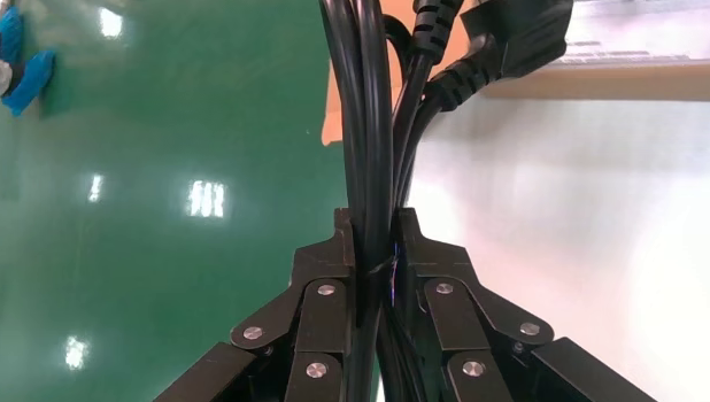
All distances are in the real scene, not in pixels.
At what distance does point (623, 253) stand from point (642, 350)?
0.196 feet

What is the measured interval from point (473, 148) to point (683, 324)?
0.550ft

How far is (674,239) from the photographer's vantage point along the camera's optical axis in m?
0.298

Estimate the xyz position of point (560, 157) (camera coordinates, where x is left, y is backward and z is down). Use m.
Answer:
(-0.134, -0.332, -0.028)

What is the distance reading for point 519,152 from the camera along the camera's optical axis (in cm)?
34.4

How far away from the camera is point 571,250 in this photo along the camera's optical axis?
32.4cm

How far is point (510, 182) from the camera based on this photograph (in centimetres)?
34.5

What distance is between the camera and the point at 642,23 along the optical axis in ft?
0.995

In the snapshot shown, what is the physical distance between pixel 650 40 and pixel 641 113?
42 millimetres

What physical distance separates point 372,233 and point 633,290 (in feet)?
0.760

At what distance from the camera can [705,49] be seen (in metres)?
0.288

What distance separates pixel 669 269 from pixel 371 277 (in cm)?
23.5

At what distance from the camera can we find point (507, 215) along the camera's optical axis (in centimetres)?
34.5

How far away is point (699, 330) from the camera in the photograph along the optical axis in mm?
288

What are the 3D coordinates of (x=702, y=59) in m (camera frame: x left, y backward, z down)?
(-0.197, -0.289, -0.080)

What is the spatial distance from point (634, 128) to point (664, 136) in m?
0.017

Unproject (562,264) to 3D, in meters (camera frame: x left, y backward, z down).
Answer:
(-0.135, -0.327, 0.042)

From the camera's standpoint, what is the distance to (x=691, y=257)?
293 mm
